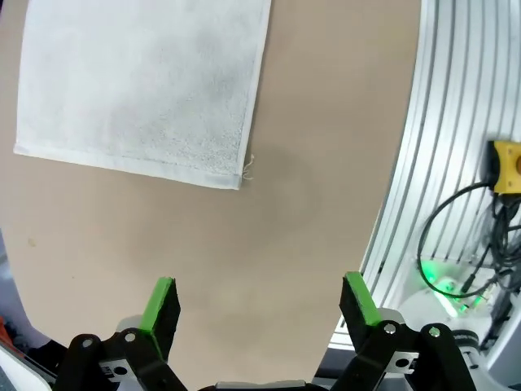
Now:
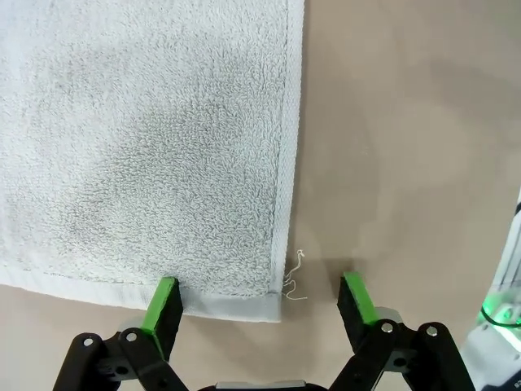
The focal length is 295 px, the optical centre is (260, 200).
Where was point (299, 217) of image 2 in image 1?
[252, 136]
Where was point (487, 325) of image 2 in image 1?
[428, 290]
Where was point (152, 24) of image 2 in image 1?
[199, 44]
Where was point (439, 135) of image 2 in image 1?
[328, 105]
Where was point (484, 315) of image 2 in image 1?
[426, 281]
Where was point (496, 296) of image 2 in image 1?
[441, 268]
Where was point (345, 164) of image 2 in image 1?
[275, 114]
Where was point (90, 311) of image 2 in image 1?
[142, 179]
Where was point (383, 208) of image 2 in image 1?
[294, 138]
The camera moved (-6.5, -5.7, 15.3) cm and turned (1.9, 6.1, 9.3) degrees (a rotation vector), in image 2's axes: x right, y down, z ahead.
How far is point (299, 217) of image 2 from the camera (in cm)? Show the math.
In image 1: (252, 136)
Lens distortion: small
With the camera's turn undone = (252, 136) rotated by (-1.9, -6.1, -9.3) degrees = (211, 150)
Disparity in x = 211 - 299 = -88 px
Pixels from centre = 211 - 260 = -49 px
Depth = (focal length × move right - pixels from centre × move ahead) / disparity = (295 × (-6.5) - (-49) × 15.3) / (-88) = (-1917.5 - (-749.7)) / (-88) = -1167.8 / (-88) = 13.3 cm
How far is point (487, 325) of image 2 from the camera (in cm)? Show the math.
In image 1: (428, 290)
Lens distortion: too large to triangulate
Estimated depth ≈ 31.0 cm
